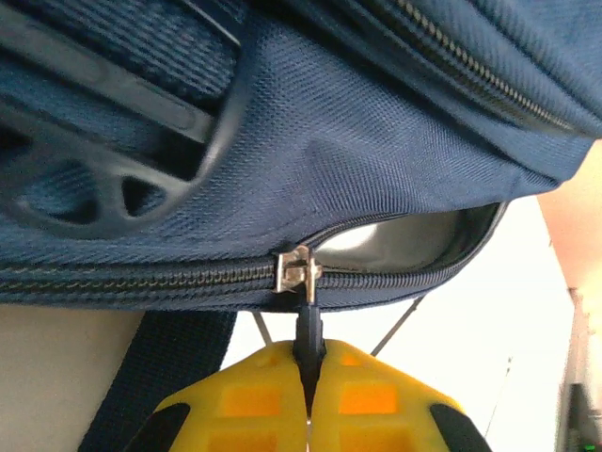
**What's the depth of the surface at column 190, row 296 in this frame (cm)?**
7.7 cm.

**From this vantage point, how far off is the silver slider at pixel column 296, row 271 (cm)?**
8.9 cm.

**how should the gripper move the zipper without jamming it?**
hold the pull tab firmly and draw it smoothly along the line of the teeth, keeping loose fabric out of the way.

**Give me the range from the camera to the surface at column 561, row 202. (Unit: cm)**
53.9 cm.

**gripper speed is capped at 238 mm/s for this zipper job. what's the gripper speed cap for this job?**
238 mm/s

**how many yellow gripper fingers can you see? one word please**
two

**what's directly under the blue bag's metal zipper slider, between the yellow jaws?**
the dark zipper pull is hanging under the slider, between the yellow jaws.

